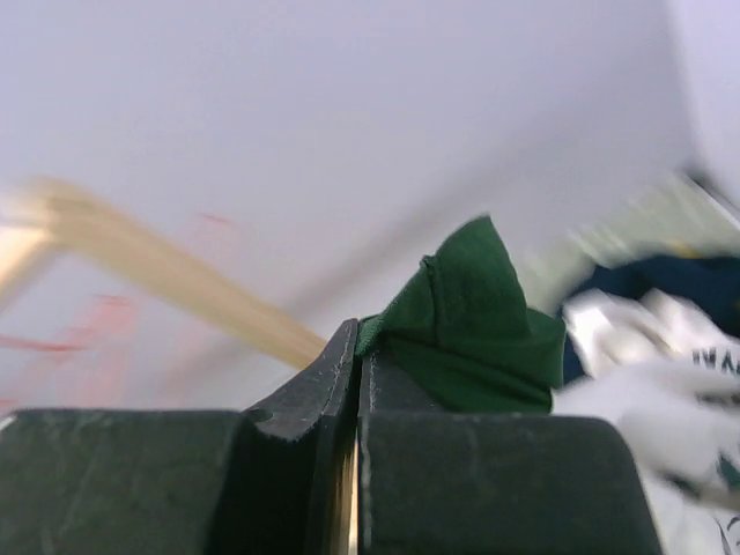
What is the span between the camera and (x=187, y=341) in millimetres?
830

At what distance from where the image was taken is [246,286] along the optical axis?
29.81 inches

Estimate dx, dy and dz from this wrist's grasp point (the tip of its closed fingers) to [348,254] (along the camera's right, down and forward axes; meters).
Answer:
(-0.043, -0.051, 0.585)

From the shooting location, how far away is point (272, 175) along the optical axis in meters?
0.606

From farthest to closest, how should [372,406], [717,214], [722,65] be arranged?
[717,214], [722,65], [372,406]

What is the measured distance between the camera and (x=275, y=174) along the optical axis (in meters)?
0.605

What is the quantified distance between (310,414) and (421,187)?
1.967 ft

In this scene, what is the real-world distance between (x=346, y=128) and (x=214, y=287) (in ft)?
0.900

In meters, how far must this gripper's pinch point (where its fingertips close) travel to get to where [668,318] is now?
0.405

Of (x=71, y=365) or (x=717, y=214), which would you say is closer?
(x=717, y=214)

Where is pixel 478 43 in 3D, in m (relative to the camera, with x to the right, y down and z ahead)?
(0.112, -0.263, 0.511)

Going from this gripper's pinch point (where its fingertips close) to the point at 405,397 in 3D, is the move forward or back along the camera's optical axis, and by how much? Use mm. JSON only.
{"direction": "back", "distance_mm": 65}

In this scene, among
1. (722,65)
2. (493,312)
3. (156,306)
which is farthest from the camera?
(156,306)

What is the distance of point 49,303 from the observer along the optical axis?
0.708 metres

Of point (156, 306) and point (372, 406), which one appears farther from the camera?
point (156, 306)

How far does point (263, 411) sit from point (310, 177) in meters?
0.568

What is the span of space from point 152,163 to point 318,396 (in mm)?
578

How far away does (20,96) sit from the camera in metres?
0.484

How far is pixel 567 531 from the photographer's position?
0.029 metres

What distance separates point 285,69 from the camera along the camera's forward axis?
50.8 centimetres

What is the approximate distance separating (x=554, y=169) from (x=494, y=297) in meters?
0.579

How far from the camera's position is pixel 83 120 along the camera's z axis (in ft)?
1.684

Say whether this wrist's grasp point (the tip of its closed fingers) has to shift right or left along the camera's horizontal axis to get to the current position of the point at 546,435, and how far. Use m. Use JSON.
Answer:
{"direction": "right", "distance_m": 0.017}

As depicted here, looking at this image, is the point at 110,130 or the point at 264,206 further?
the point at 264,206

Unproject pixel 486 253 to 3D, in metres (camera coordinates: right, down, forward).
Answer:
(0.033, -0.007, 0.140)

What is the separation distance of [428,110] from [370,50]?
10.4 centimetres

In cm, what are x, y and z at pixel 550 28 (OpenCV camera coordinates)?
(19.4, -27.8, 50.8)
